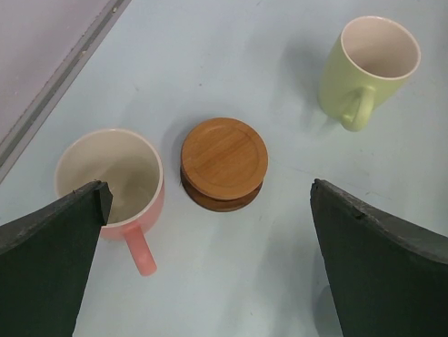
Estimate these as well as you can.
**Would the brown coaster located at (224, 158) go between two walls 200 millimeters apart?**
Yes.

**the yellow-green mug located at (374, 56), width
Measure in millimeters. A rough figure will do.**
77 millimeters.

**Please report the distance between the lens and the pink mug located at (114, 156). Measure in millimeters. A rough figure will do.**
314 millimeters.

**Looking at this photo, what's the depth of the yellow-green mug located at (374, 56), in millimeters? A rough figure will do.**
391 millimeters.

